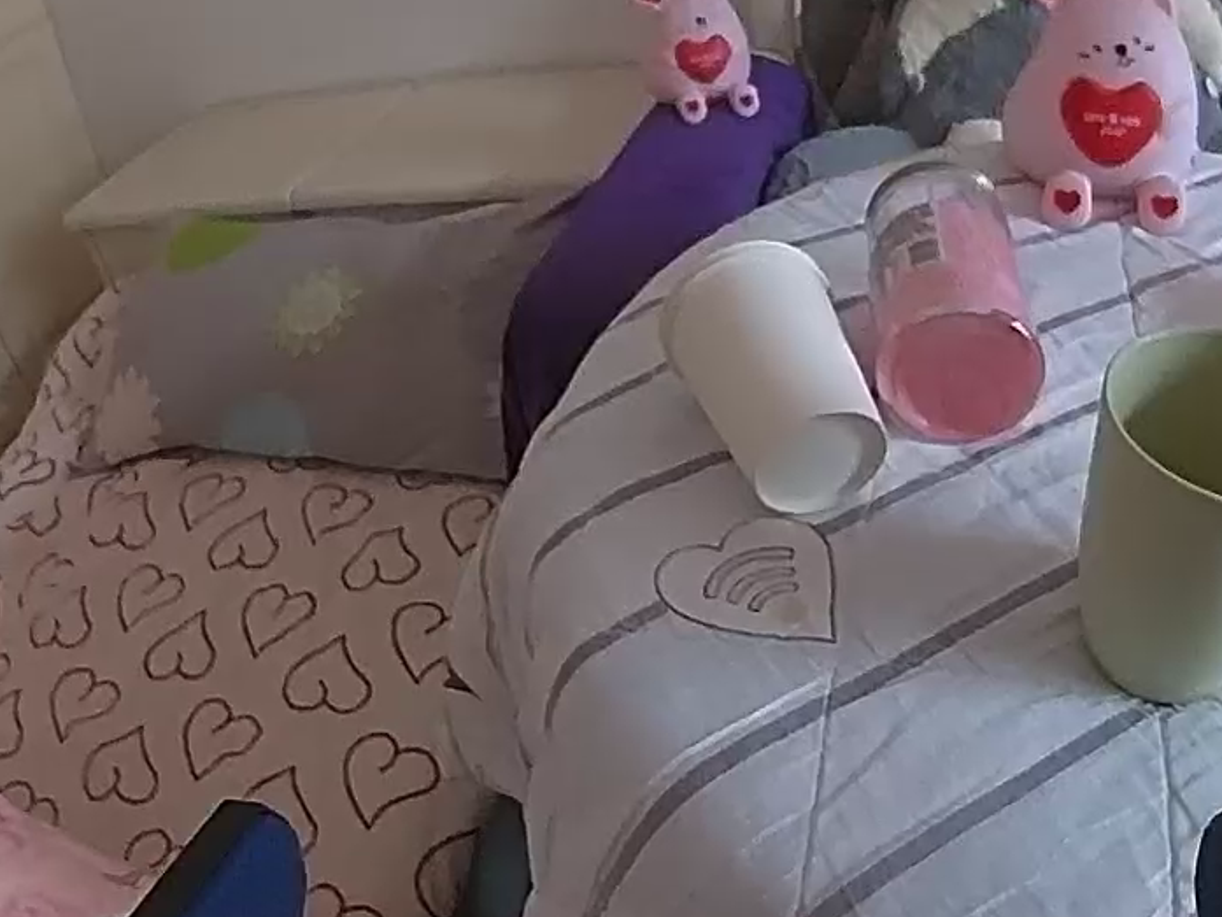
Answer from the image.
The pale green cup at column 1215, row 512 should sit in the middle of the final image. Adding canvas is not allowed, only trimming: which side, right or left? -> left
Should the photographer's focus distance for the pale green cup at column 1215, row 512 be set farther or nearer compared with that for the pink bunny toy? -> nearer
If the robot collected items in top-down order as shown in the photo, which of the pink bunny toy or the pale green cup at column 1215, row 512 would be collected later? -> the pale green cup
Which fits the blank to make this false, closer to or farther from: 'the pale green cup at column 1215, row 512 is ___ the camera than the pink bunny toy'? -> farther from
